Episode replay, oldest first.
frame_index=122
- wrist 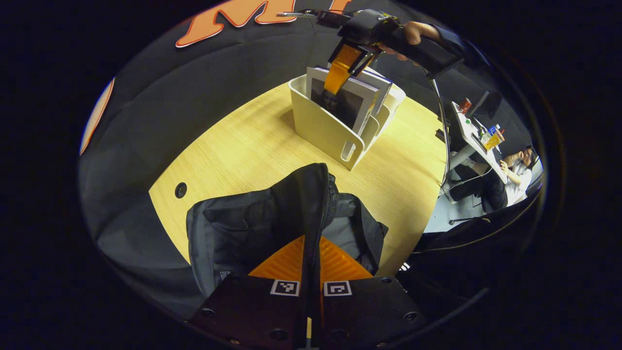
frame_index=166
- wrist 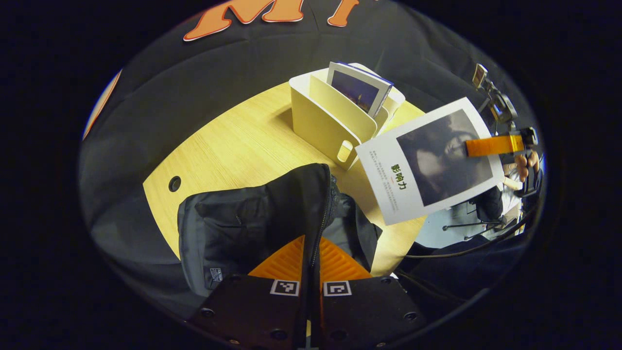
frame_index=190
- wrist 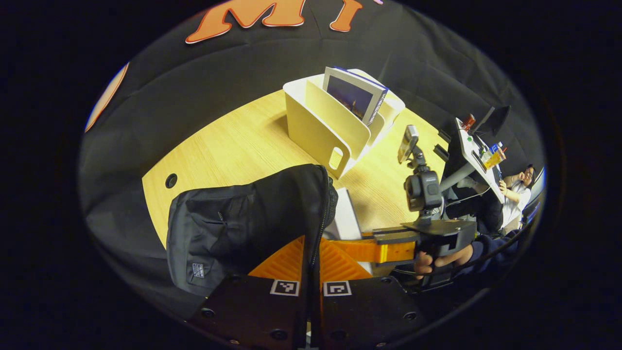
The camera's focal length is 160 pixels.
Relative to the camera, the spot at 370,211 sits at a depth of 0.371 m.
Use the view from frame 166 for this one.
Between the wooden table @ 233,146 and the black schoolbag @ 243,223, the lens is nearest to the black schoolbag.
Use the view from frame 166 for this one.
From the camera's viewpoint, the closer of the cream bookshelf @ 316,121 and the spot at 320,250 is the spot at 320,250.
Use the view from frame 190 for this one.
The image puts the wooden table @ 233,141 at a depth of 0.429 m.
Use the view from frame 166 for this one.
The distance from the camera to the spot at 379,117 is 0.389 m.
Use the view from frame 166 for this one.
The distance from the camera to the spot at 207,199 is 0.285 m.
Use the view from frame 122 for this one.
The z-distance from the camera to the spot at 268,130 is 0.448 m.
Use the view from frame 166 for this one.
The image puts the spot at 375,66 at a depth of 0.646 m.
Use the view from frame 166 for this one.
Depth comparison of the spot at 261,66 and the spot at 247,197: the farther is the spot at 261,66.
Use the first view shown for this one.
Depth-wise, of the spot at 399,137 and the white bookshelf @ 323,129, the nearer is the white bookshelf @ 323,129.
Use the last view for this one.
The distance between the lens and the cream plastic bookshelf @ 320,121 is 0.291 m.
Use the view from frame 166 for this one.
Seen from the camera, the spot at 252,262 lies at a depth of 0.259 m.
